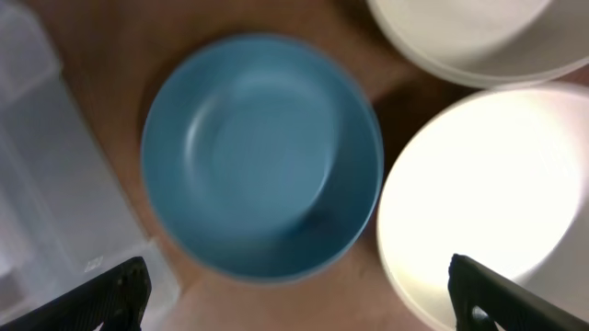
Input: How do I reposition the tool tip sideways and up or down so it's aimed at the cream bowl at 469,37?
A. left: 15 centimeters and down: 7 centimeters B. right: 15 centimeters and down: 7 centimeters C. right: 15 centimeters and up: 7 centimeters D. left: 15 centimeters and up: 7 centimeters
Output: C
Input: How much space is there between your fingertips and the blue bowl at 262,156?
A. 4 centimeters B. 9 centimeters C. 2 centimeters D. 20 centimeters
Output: D
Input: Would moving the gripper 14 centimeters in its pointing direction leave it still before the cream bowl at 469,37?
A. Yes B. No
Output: A
